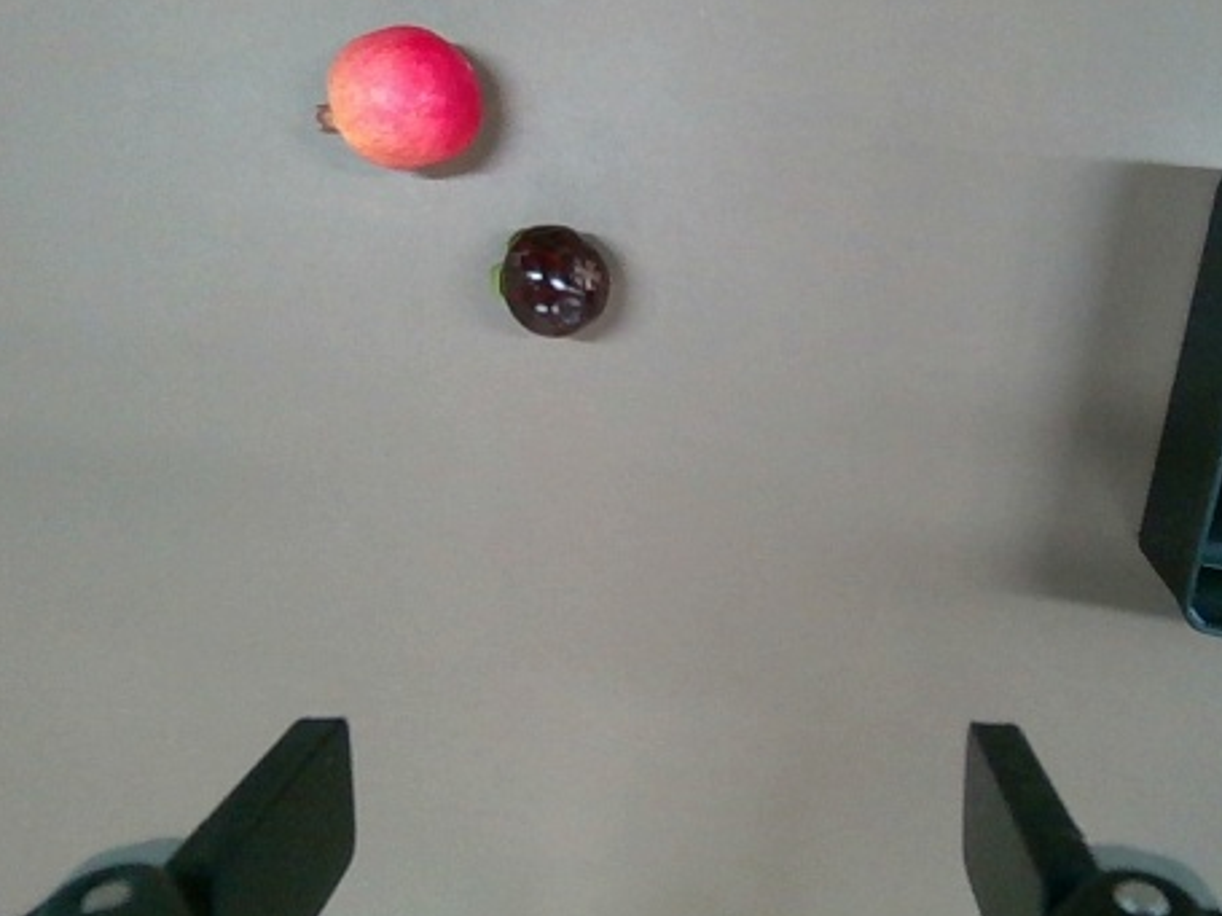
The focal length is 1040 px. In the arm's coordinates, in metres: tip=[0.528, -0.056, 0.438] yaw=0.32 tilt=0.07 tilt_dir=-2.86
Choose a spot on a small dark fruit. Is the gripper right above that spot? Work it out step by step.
Small dark fruit: at (557, 278)
Spot straight below the gripper: (763, 423)
Gap right in the picture ≈ -0.106 m
Gap up in the picture ≈ 0.086 m
Picture right, in the arm's axes = (cos(yaw), sin(yaw)) = (cos(0.32), sin(0.32)) = (0.949, 0.315)
Picture up, in the arm's axes = (-sin(yaw), cos(yaw)) = (-0.315, 0.949)
Move = gap right × picture right + gap up × picture up = -0.106 × (0.949, 0.315) + 0.086 × (-0.315, 0.949) = (-0.128, 0.048) m
Goal = tip + move = (0.528, -0.056) + (-0.128, 0.048) = (0.400, -0.008) m
Length of the move = √((-0.128)² + 0.048²) = 0.137 m
Lined up (within 0.02 m)? 0.137 ≥ 0.02, so no
